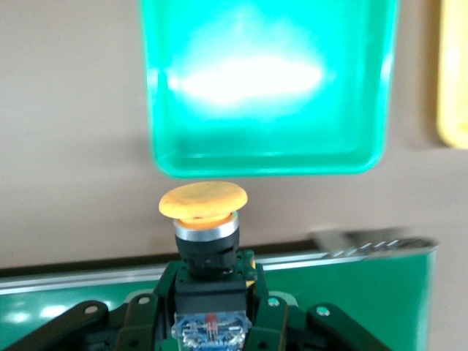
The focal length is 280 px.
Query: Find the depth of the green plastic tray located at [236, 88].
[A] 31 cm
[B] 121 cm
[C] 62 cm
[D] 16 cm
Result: A
